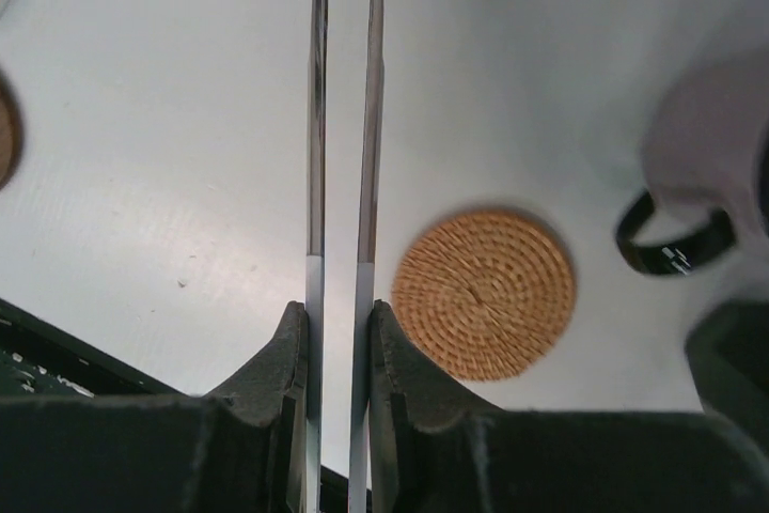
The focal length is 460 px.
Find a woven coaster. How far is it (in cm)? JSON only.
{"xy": [483, 295], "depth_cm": 25.1}
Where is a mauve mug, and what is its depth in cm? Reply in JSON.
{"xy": [713, 140], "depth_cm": 16.9}
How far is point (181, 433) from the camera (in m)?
0.032
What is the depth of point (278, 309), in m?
0.272
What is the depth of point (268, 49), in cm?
23.4
